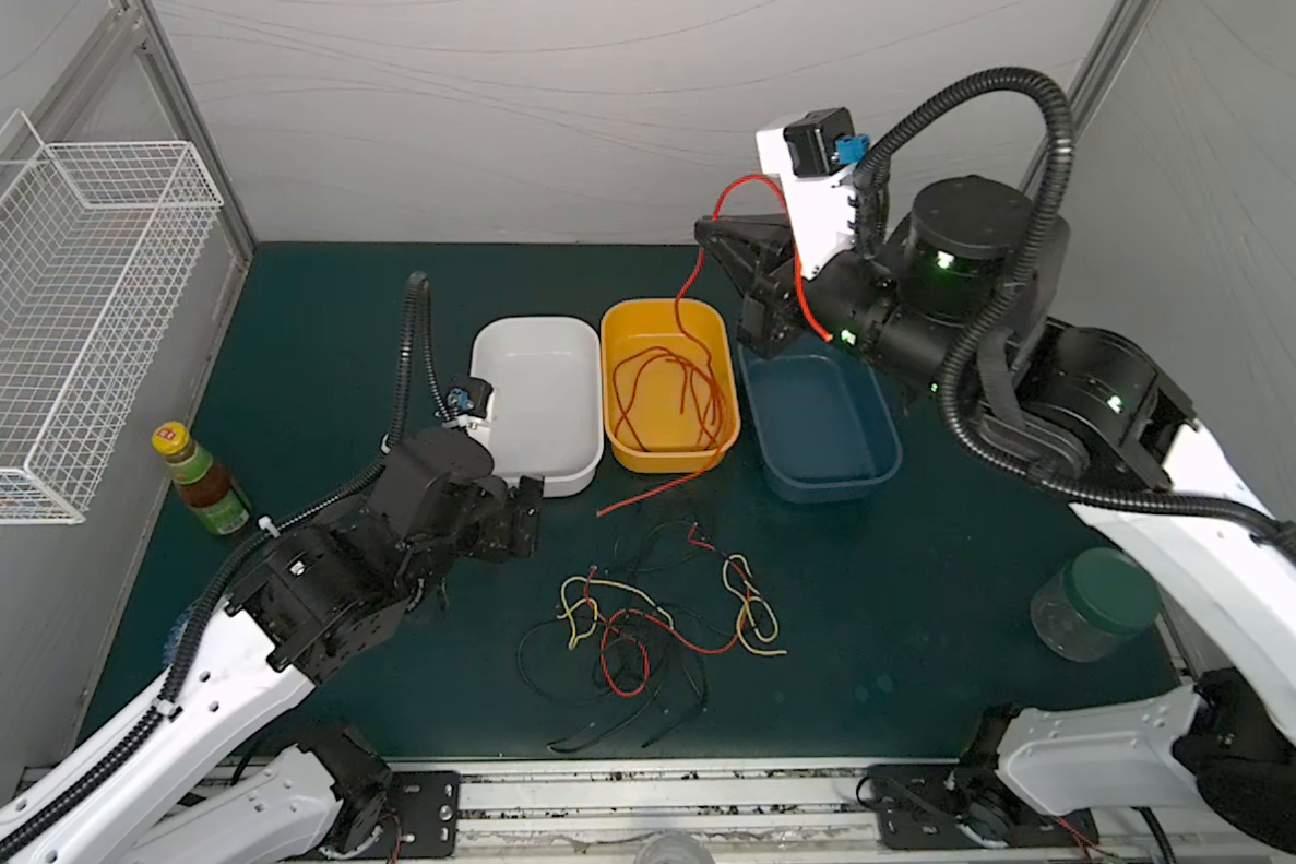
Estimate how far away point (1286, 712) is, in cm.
40.7
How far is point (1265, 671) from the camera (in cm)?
40.3
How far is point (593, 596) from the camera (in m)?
0.868
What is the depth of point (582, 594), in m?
0.867
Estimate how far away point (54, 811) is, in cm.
40.4
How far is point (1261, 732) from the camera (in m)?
0.450
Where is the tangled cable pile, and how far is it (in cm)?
(632, 634), 85.0 cm
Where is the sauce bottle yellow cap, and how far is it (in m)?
(204, 488), 0.850 m
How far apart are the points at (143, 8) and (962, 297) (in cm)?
97.4
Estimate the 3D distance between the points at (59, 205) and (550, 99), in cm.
59.3
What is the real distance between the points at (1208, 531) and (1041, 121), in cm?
22.3
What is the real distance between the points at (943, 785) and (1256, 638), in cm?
46.8
